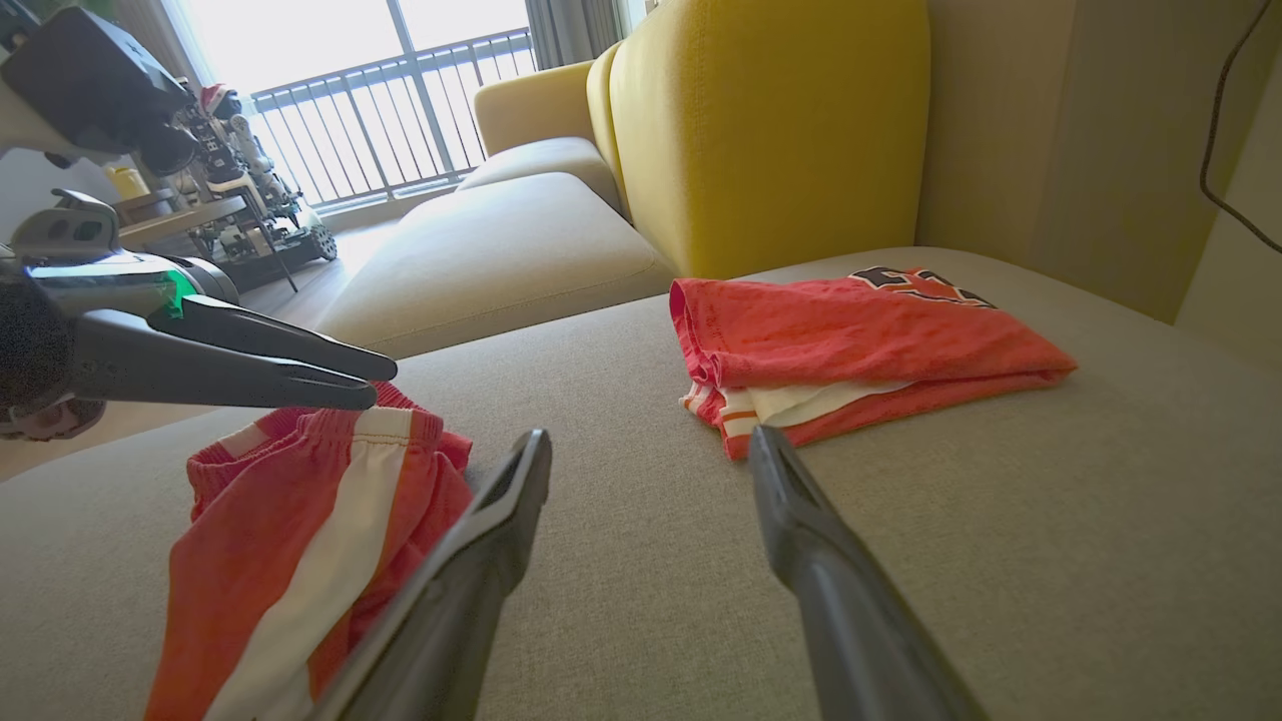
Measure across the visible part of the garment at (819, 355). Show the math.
True span ≈ 20.5 cm
Edges: (689, 371), (1031, 330)
Span in pixels = √((1031 − 689)² + (371 − 330)²) = 344 px
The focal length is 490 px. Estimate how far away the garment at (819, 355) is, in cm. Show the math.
Distance from the camera = focal length × true span ÷ span in pixels = 490 × 20.5 ÷ 344 = 29.2 cm
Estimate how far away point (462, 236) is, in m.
0.967
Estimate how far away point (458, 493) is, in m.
0.246
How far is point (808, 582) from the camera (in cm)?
7.6
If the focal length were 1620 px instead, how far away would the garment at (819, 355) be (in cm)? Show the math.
Distance from the camera = focal length × true span ÷ span in pixels = 1620 × 20.5 ÷ 344 = 96.5 cm
